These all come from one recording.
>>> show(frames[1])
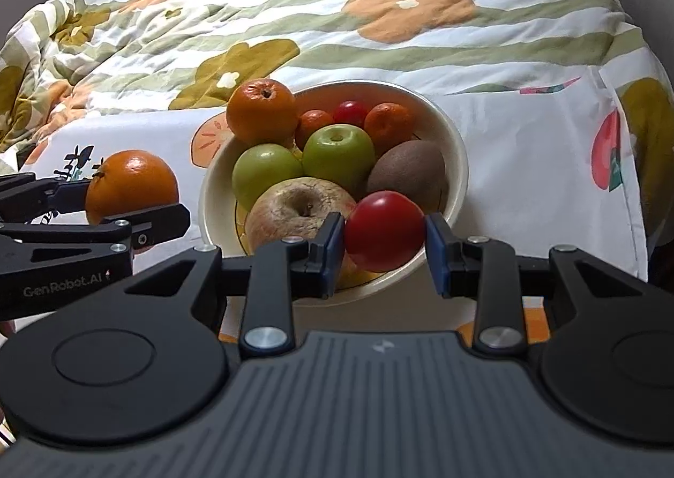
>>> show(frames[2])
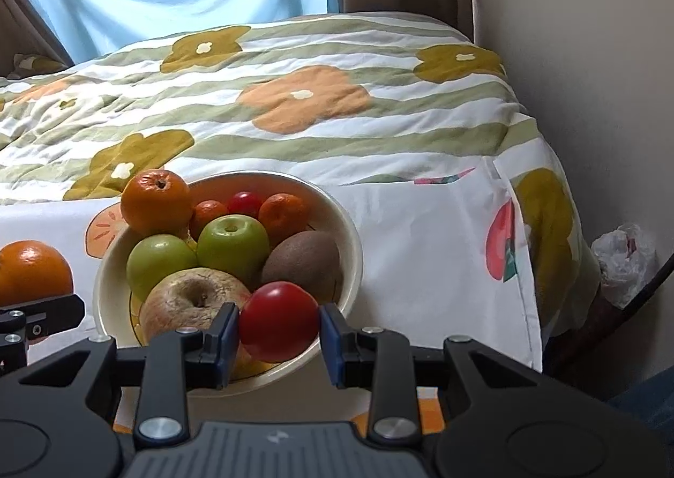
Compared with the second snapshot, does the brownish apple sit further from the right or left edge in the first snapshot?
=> Left
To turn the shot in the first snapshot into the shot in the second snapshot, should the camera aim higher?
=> Yes
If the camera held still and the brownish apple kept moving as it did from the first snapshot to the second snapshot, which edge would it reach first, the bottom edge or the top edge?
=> The bottom edge
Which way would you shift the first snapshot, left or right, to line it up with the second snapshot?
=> Left
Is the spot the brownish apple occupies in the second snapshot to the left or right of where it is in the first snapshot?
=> Left
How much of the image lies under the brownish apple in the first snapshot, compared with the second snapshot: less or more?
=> More
